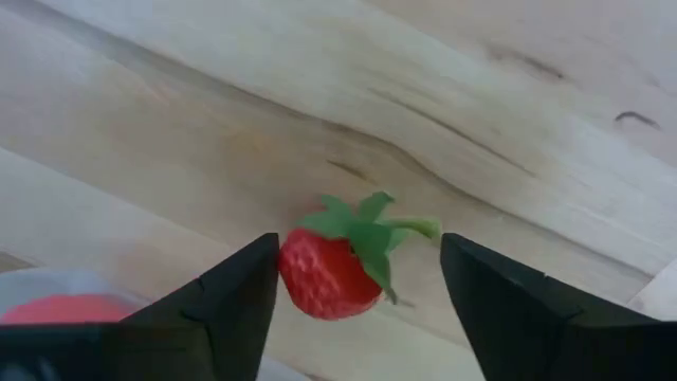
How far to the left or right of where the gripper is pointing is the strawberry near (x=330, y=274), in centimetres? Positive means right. -1.2
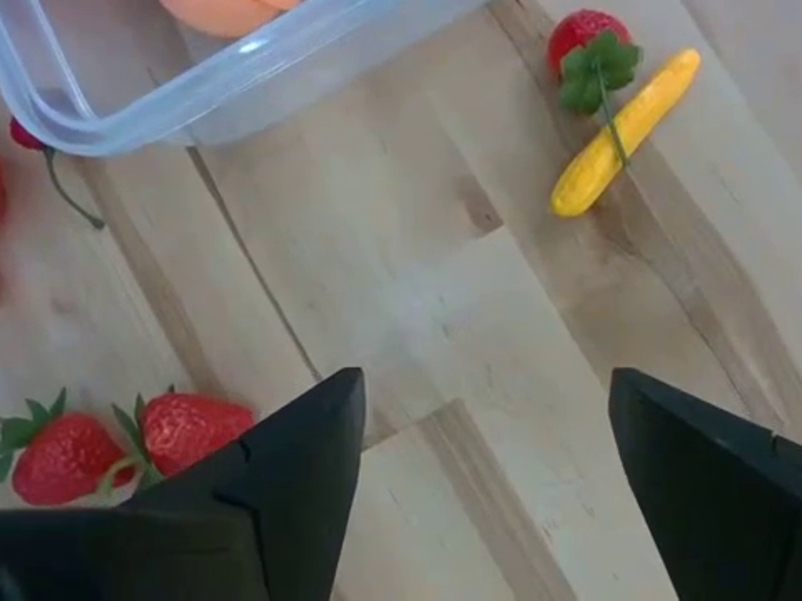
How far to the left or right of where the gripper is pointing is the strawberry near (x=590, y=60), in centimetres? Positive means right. +3.2
